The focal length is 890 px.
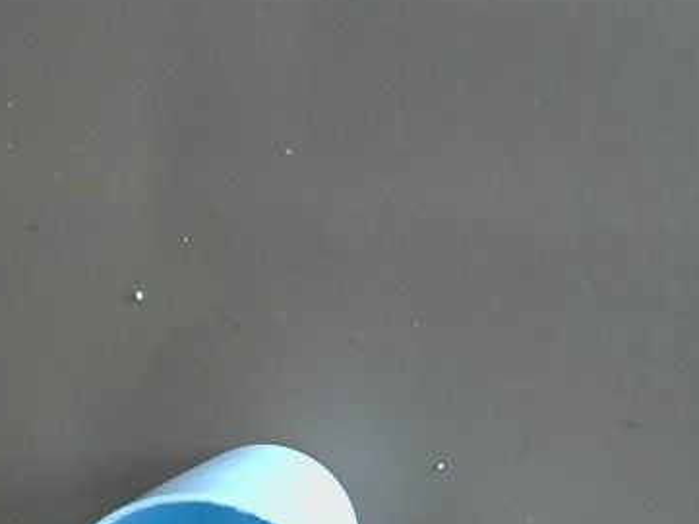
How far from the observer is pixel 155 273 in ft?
0.923

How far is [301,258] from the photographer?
27.6 cm

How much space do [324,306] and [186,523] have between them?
80mm

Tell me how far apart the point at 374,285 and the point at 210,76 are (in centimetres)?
8.2

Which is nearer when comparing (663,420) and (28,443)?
(663,420)

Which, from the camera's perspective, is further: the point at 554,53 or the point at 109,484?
the point at 109,484

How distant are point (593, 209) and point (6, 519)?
0.695 ft

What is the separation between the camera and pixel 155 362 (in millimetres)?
283

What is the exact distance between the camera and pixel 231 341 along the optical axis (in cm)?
28.0

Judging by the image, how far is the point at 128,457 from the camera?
28.6 centimetres

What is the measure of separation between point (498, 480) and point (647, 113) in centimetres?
11.8

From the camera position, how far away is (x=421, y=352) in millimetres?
275

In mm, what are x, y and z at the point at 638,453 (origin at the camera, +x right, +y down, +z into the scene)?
(86, 57, 270)

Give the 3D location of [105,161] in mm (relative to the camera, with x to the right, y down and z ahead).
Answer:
(-77, -32, 280)

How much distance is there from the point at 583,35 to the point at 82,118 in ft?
0.508

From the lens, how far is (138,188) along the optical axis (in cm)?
28.0

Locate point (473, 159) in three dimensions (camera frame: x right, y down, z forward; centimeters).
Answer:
(3.7, -3.1, 26.9)

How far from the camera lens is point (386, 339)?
0.275m

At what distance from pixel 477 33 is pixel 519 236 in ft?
0.202

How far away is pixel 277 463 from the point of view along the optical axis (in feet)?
0.853
